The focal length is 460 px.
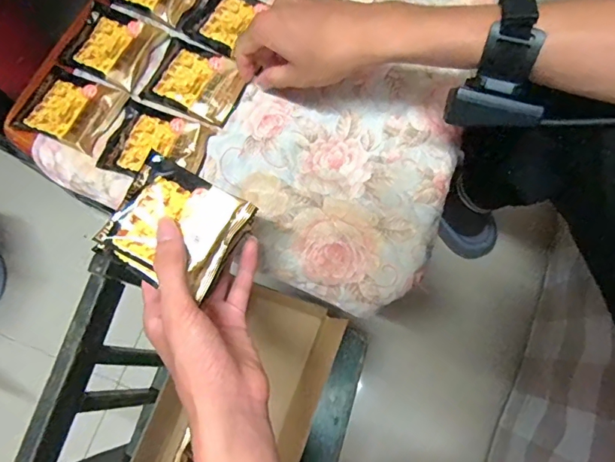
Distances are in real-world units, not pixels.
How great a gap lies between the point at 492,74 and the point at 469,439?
71.8 centimetres

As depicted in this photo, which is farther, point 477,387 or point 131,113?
point 477,387

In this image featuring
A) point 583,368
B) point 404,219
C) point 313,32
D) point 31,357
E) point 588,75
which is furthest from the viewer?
point 31,357

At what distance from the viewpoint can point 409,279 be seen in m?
0.430

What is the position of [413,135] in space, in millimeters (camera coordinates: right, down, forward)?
(107, -96, 458)

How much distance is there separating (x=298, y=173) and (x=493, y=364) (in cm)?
63.1

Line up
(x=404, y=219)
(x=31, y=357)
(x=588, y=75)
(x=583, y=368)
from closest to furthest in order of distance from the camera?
(x=588, y=75), (x=404, y=219), (x=583, y=368), (x=31, y=357)

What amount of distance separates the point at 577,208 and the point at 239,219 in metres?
0.355

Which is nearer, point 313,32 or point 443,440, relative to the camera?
point 313,32

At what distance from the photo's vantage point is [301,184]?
0.446 m

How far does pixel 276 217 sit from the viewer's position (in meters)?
0.435

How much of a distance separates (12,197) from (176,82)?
63.2cm

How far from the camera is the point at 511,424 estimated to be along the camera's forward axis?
2.275 feet

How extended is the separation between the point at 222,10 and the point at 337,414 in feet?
1.665

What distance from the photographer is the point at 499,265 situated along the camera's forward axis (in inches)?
34.42

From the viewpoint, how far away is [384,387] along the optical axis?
84.6 centimetres

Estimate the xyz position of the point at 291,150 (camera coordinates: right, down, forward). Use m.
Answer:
(-0.016, -0.080, 0.454)

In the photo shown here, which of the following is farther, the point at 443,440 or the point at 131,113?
the point at 443,440

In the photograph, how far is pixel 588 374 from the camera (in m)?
0.570

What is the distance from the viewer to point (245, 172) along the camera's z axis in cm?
44.8

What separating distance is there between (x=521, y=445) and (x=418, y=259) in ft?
1.334

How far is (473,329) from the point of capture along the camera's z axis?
876 millimetres

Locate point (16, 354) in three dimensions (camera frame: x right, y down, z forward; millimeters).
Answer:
(-532, 225, 834)
